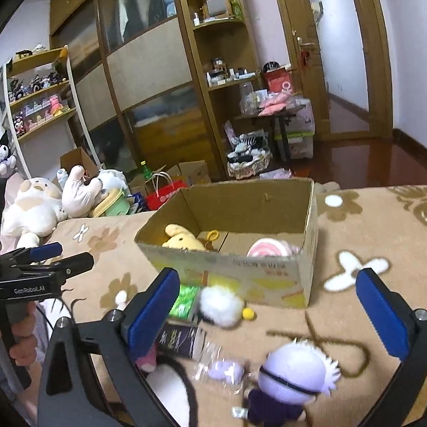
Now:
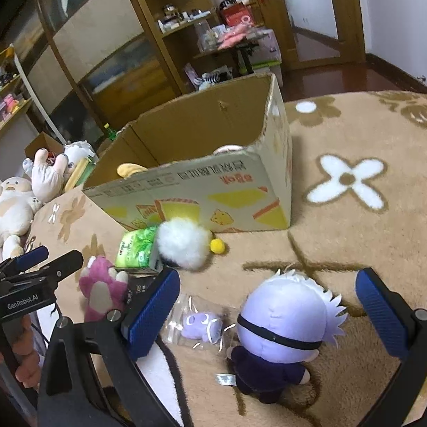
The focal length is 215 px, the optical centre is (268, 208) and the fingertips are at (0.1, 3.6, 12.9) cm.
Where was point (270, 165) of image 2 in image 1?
[302, 267]
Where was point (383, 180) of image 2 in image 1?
[386, 277]
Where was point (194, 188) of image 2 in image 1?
[241, 271]
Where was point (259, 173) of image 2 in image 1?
[294, 273]
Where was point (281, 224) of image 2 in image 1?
[301, 305]
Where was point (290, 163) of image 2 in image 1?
[314, 257]
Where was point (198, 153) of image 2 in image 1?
[236, 229]
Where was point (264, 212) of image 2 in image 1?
[290, 296]
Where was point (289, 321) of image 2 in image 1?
[300, 375]
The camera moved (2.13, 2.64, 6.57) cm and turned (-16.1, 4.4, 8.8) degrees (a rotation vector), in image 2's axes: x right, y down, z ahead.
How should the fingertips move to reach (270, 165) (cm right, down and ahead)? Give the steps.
Same point in image 1: (302, 267)
Lens distortion: too large to triangulate
Depth by eye ≈ 15.7 cm
Right of the camera = (x − centre x) × depth / focal length = (270 − 268) × 15.7 / 215 = 0.1 cm
Down from the camera = (y − centre y) × depth / focal length = (165 − 208) × 15.7 / 215 = -3.1 cm
From the fingertips = (right, down, depth) − fingertips = (0.1, -3.1, 15.7) − (0.1, 3.6, 12.9) = (0.0, -6.7, 2.8) cm
Is that point where the fingertips would close? no
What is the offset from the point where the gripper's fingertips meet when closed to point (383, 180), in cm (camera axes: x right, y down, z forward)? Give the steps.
Same point in image 1: (386, 277)
Lens distortion: too large to triangulate
Depth by eye ≈ 21.4 cm
Right of the camera ≈ 12.8 cm
Down from the camera ≈ -3.1 cm
From the fingertips = (right, down, depth) − fingertips = (12.8, -3.1, 21.4) − (0.1, 3.6, 12.9) = (12.7, -6.7, 8.5) cm
Is that point where the fingertips would close? no
